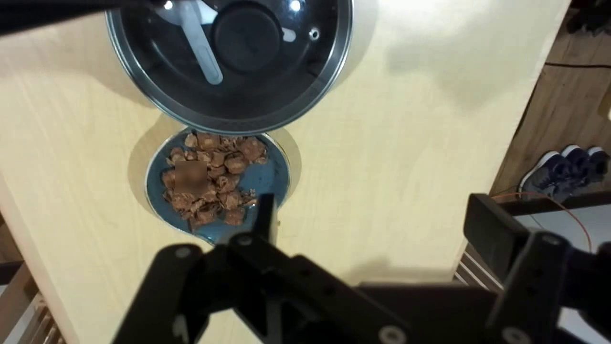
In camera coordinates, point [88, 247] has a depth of 19 in.
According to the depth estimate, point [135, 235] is 19 in from the camera.
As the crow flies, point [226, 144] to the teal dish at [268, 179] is 3 in.
